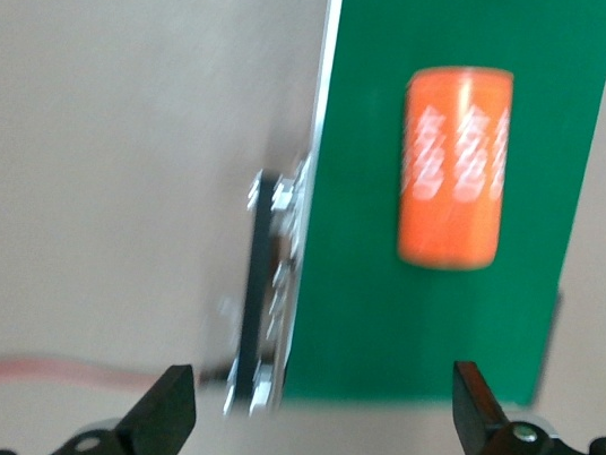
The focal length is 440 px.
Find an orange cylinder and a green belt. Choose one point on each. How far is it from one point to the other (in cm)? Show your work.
Orange cylinder: at (457, 181), depth: about 20.3 cm
Green belt: at (362, 269), depth: about 22.4 cm
Difference in the image plane: about 6.2 cm
Depth difference = 22.4 - 20.3 = 2.1 cm
Total distance = sqrt(difference in the image plane^2 + depth difference^2) = sqrt(6.2^2 + 2.1^2) = 6.5 cm
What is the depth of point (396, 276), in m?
0.23
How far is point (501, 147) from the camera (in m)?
0.21
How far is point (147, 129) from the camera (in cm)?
25.9
